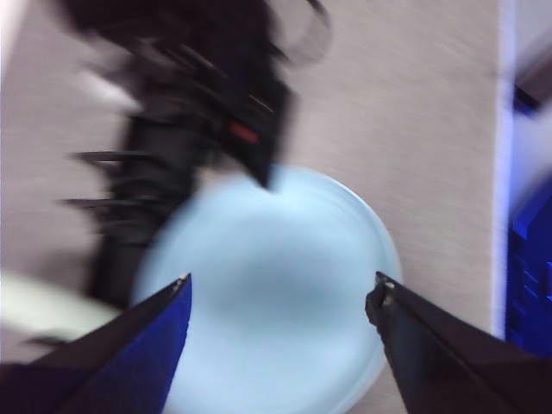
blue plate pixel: (268, 292)
